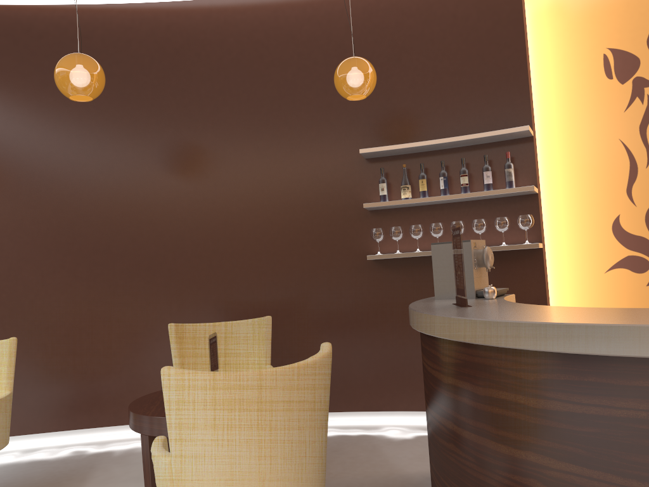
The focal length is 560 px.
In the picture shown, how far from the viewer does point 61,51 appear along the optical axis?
493 cm

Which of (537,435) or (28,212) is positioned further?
(28,212)

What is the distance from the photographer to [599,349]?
178cm

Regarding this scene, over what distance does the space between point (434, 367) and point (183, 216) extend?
9.88 ft

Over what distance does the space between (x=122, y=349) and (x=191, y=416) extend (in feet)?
10.4

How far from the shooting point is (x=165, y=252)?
4924mm

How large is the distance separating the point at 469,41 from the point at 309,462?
3666 mm

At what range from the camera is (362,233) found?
480 centimetres

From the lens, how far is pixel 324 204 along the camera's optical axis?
487cm

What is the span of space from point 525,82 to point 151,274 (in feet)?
11.4

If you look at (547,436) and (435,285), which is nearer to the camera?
(547,436)

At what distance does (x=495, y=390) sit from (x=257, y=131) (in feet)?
11.3

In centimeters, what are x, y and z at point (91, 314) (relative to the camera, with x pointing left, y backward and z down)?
(201, -485, 62)

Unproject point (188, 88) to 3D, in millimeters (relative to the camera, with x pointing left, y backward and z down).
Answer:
(1208, -4995, -1377)

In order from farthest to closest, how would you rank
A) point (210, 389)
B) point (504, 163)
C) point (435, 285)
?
point (504, 163) → point (435, 285) → point (210, 389)

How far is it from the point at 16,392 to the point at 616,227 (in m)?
5.23

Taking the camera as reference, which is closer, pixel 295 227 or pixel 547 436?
pixel 547 436

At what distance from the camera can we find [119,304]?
16.0ft

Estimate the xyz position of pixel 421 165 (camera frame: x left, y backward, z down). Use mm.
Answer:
(-788, -4550, -628)

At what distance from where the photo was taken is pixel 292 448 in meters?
2.08

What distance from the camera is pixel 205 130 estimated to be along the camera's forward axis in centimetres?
498

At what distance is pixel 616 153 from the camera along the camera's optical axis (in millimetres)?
4703

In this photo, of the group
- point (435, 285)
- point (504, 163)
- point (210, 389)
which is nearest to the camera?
point (210, 389)
